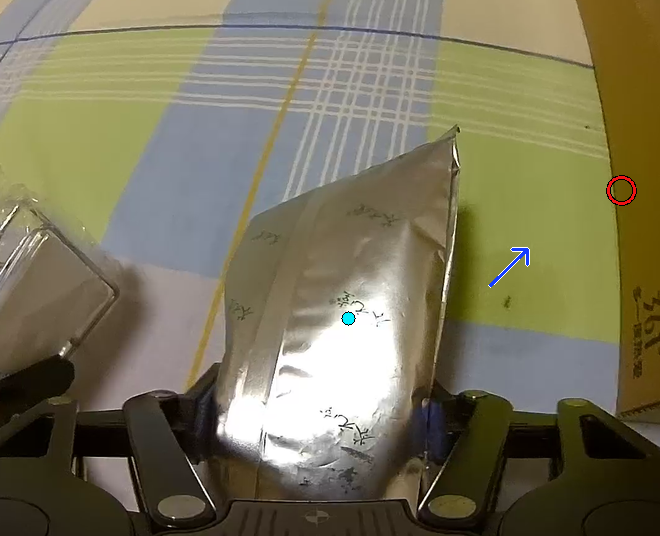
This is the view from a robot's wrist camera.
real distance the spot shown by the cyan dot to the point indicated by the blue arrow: 5 in
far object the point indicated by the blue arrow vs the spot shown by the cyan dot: The point indicated by the blue arrow
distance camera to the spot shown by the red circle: 7 in
